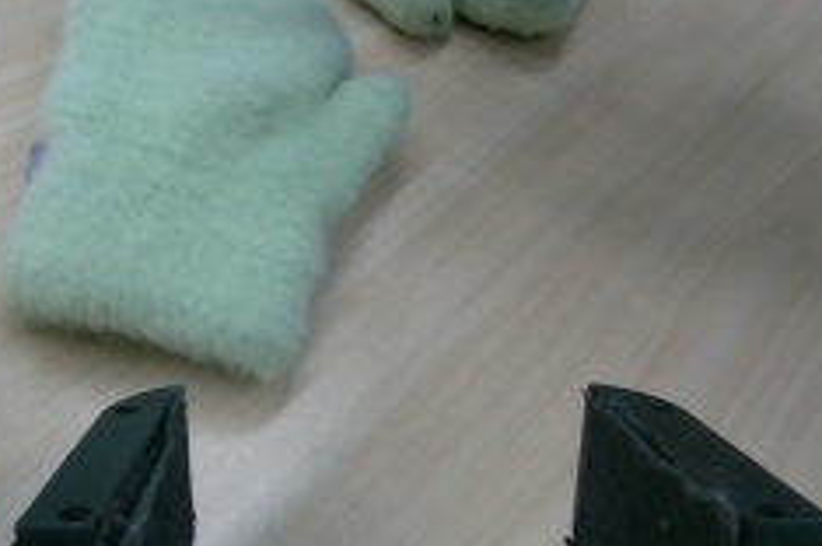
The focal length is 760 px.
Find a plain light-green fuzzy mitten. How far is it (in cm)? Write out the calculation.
Position in the image: (218, 131)
Edges: (46, 119), (350, 203)
Apparent size = sqrt((350 - 46)^2 + (203 - 119)^2) = 315 px
Actual size: about 6.6 cm
Depth = focal length * actual size / apparent size = 760 * 6.6 / 315 = 15.9 cm
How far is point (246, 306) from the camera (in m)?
0.15
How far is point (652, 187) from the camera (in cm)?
20.9
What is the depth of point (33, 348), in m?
0.15
